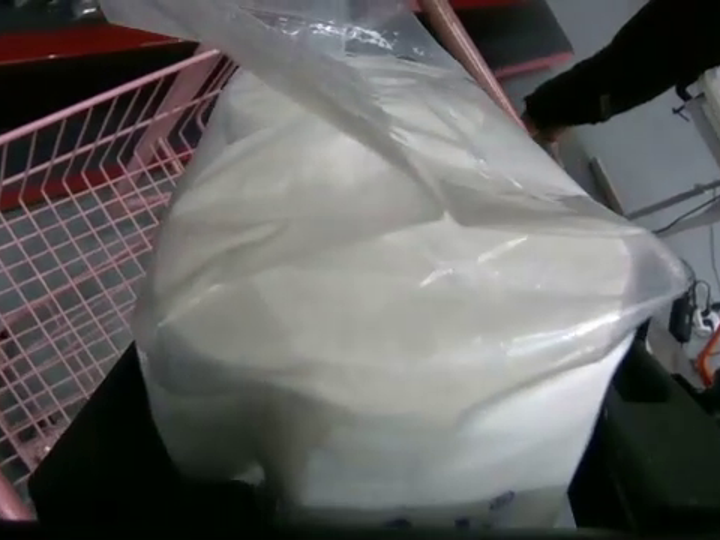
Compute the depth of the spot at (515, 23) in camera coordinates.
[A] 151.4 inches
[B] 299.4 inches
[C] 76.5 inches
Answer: [C] 76.5 inches
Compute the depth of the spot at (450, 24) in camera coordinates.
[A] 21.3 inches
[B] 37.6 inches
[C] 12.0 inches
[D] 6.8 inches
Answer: [A] 21.3 inches
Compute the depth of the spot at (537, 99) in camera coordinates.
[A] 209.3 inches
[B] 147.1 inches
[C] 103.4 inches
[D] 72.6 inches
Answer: [D] 72.6 inches
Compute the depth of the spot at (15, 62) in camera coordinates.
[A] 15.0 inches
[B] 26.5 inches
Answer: [B] 26.5 inches
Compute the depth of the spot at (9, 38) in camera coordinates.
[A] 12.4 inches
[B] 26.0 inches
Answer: [B] 26.0 inches
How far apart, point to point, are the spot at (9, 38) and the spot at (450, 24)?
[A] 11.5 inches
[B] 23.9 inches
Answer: [B] 23.9 inches
